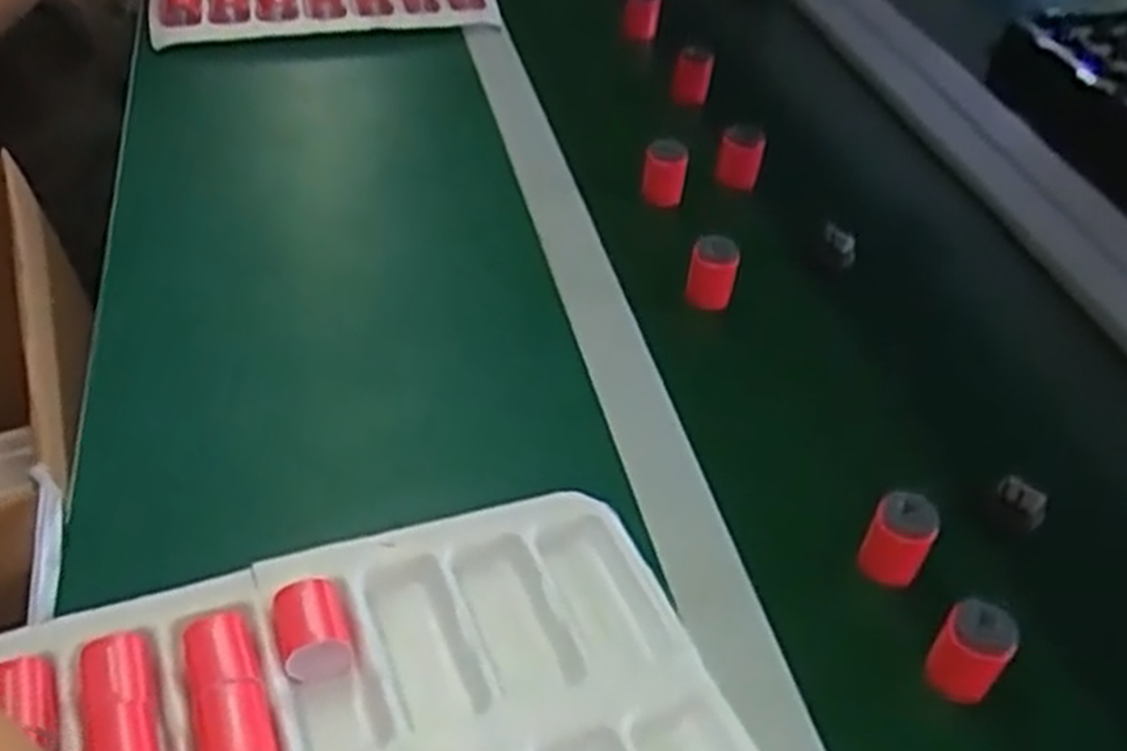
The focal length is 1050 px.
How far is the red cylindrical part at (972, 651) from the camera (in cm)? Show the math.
Edge pixels: (997, 606), (945, 699)
Real size ≈ 4.9 cm
Size in pixels = sqrt((997 - 945)^2 + (699 - 606)^2) = 107 px
Depth = focal length * real size / size in pixels = 1050 * 4.9 / 107 = 48.1 cm
